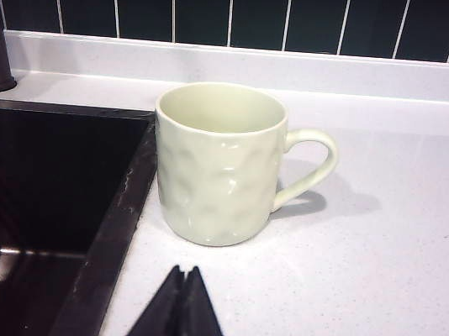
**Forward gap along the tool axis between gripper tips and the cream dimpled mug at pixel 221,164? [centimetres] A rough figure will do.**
About 13 centimetres.

